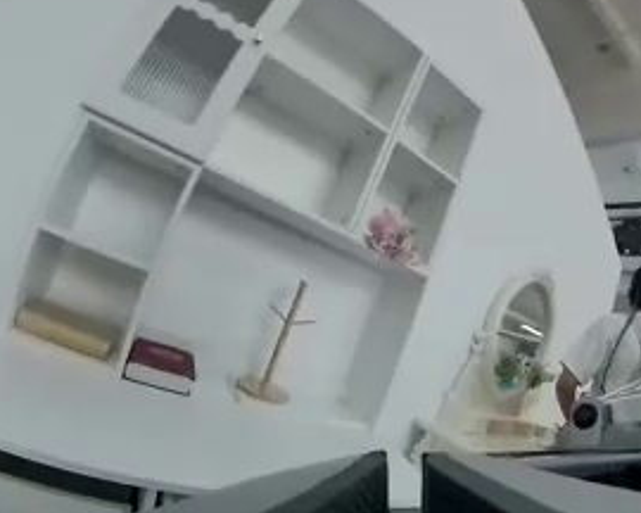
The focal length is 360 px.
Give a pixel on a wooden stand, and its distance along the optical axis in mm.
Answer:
(264, 390), 991 mm

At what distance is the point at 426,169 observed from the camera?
3.477 feet

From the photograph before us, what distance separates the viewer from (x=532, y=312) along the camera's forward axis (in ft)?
5.394

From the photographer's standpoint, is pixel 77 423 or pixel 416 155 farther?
pixel 416 155

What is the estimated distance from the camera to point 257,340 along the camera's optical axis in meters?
1.105

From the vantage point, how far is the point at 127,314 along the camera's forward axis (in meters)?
0.966

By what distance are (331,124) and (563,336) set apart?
1.773 m

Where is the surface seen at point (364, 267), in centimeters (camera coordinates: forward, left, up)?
(124.9, -15.3, -3.7)

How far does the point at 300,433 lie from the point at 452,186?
0.847m

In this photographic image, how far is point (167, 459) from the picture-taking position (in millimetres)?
506

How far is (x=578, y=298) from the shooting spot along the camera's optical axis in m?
1.783

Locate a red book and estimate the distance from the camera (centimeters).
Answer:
(157, 369), 78.4 centimeters

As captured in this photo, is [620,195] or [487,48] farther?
[620,195]

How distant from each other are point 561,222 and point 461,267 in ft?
2.682

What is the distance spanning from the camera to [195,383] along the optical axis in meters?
0.905

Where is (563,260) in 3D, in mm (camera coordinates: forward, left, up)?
(1702, -1352, -3)

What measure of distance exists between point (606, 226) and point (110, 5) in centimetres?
273.9

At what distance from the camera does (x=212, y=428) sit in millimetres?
676

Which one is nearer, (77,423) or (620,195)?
(77,423)
